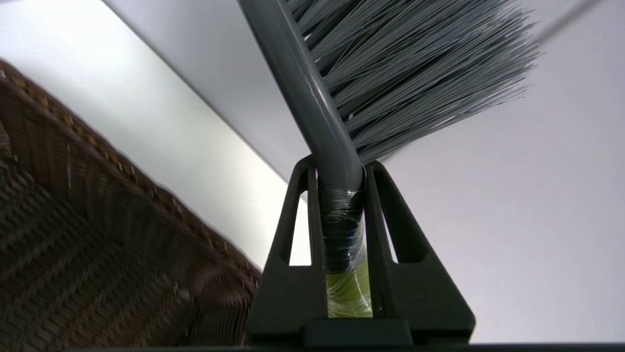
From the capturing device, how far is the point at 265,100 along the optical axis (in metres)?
0.349

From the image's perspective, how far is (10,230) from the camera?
256mm

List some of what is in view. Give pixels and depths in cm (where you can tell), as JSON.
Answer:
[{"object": "grey bristles", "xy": [415, 68]}, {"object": "brush", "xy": [331, 136], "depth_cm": 10.6}]

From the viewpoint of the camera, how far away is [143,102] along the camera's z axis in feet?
1.247

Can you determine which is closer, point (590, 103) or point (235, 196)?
point (590, 103)

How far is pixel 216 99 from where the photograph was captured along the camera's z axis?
40.1 centimetres

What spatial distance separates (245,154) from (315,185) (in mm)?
323

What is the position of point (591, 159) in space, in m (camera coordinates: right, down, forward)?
(0.243, -0.018, 0.277)

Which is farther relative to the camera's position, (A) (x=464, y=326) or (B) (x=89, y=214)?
(B) (x=89, y=214)

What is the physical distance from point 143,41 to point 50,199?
24.8cm

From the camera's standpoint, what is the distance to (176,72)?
41.9cm

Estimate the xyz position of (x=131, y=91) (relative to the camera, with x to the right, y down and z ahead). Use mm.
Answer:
(-225, -108, 379)

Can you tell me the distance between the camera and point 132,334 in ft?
0.873

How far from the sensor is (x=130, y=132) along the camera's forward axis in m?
0.357

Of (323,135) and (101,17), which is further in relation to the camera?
(101,17)

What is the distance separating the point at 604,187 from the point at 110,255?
453 mm

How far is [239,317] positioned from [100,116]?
0.884ft

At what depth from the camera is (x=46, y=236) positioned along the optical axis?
0.869 ft
